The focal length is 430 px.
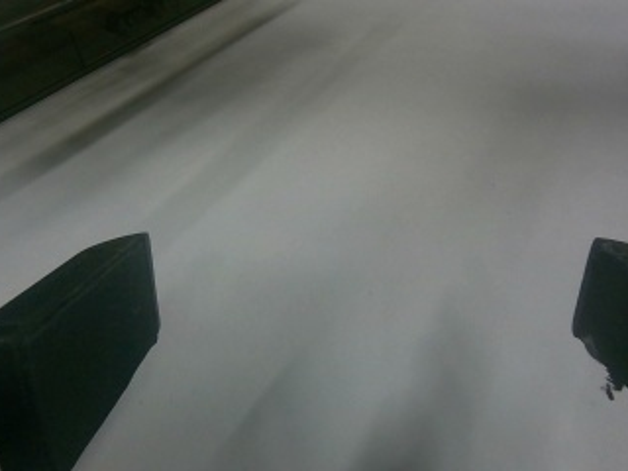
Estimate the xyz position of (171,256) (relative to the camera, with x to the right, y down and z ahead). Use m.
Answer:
(-0.052, 0.008, 0.157)

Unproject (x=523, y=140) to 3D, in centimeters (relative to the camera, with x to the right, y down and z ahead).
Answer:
(10.7, -4.9, 21.4)

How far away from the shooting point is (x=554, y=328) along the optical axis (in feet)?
0.488

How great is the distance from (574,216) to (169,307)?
0.561 feet

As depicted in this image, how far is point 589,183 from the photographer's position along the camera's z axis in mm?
197

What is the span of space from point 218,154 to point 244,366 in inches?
3.90

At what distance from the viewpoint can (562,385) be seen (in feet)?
0.447

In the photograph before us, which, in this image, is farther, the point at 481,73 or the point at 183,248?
the point at 481,73

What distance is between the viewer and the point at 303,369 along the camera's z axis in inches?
5.27

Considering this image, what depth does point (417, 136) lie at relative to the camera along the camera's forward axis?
20.9 cm

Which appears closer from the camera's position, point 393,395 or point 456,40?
point 393,395

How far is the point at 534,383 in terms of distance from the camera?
136 mm

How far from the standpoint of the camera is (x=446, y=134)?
212 millimetres

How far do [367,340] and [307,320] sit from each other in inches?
0.84

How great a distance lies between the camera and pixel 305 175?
187 millimetres

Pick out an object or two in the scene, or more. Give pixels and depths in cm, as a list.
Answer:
- box (16, 67): 19.1 cm

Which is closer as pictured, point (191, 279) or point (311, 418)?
point (311, 418)

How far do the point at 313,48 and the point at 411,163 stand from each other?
10.8cm
